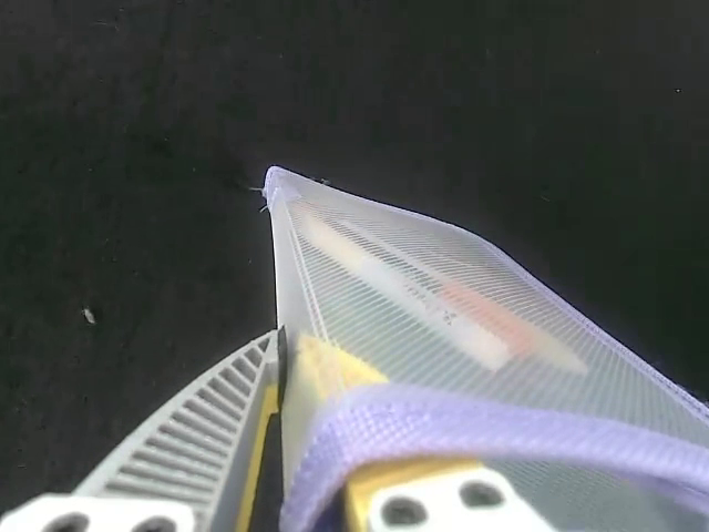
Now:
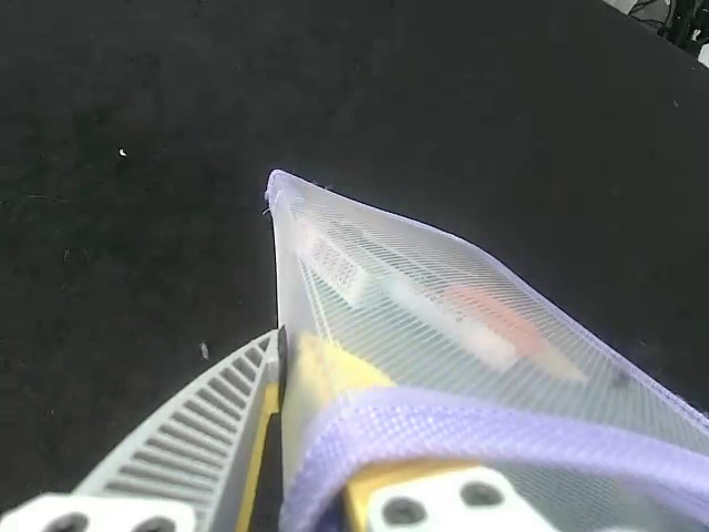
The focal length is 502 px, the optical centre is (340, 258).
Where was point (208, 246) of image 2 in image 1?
[63, 210]
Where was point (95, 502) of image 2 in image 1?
on the gripper
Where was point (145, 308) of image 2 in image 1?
[16, 289]
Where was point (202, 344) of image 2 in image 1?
[85, 309]
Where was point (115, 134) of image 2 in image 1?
out of view
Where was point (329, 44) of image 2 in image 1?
out of view
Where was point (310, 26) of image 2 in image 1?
out of view
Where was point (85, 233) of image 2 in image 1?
out of view
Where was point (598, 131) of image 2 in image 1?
out of view
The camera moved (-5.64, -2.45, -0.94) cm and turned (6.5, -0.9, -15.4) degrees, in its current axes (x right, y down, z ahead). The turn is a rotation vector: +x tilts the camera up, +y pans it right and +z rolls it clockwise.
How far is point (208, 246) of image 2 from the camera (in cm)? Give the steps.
Match in image 1: (63, 210)
Lens distortion: small
With the camera's turn undone = (63, 210) rotated by (-6.5, 0.9, 15.4) degrees = (91, 197)
Parallax in x = 91 - 208 = -117 px
Pixels from centre = 91 - 340 = -249 px
Depth = (focal length * move right - pixels from centre * move ahead) / parallax = (502 * (-5.64) - (-249) * (-0.94)) / (-117) = (-2831.28 - 234.06) / (-117) = -3065.34 / (-117) = 26.2 cm
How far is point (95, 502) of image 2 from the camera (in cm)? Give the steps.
Match in image 1: it moves with the camera, so can't triangulate
Depth ~ 7.2 cm
